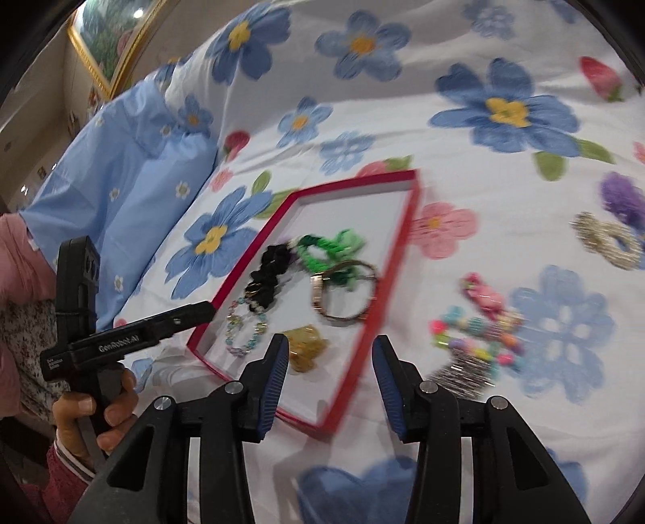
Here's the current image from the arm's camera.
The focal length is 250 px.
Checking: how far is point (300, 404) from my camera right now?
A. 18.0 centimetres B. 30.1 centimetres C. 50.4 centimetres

A. 18.0 centimetres

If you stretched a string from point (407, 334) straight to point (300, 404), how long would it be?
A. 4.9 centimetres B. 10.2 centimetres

B. 10.2 centimetres

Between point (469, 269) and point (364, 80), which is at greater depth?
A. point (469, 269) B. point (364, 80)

B. point (364, 80)

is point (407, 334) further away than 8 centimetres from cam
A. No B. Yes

B. Yes

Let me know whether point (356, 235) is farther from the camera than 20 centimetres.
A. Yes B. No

A. Yes

